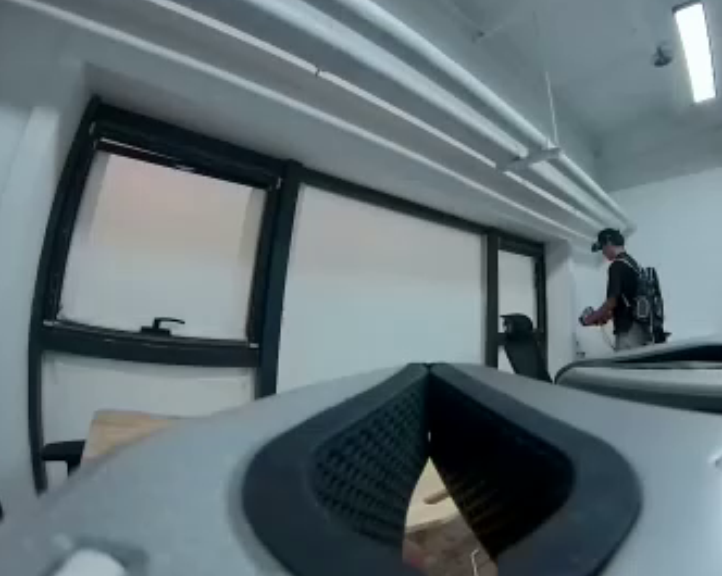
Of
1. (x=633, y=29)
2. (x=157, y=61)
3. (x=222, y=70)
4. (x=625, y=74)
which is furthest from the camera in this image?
(x=625, y=74)

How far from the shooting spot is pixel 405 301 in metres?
2.079

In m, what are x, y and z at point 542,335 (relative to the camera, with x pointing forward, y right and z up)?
(2.968, 1.747, -0.541)

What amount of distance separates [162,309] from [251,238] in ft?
1.656

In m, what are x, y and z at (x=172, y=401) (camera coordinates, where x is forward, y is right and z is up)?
(1.371, -0.797, -0.499)

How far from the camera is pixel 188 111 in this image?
115.8 cm

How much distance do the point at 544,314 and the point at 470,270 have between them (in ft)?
3.967

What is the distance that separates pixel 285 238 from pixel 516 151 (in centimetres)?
135.7

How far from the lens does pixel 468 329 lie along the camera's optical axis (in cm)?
242.3

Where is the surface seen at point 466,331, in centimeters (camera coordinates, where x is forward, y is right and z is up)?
(240.4, 77.2, -34.5)

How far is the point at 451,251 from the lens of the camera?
7.634ft

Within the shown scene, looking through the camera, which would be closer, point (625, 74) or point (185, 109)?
point (185, 109)

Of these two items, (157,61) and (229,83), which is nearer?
(157,61)

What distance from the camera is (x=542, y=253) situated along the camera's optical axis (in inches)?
118.76

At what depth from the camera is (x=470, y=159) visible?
1.795 metres

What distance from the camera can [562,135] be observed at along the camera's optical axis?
264.8 cm

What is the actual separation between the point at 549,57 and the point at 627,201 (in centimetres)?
211.8

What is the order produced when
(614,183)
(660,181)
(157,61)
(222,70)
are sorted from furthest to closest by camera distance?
(614,183), (660,181), (222,70), (157,61)

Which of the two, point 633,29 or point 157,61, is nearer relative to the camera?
point 157,61

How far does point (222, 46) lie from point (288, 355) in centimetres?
139.0

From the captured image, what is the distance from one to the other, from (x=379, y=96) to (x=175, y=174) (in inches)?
38.02

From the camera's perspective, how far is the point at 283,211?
5.031ft

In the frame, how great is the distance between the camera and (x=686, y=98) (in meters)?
2.050
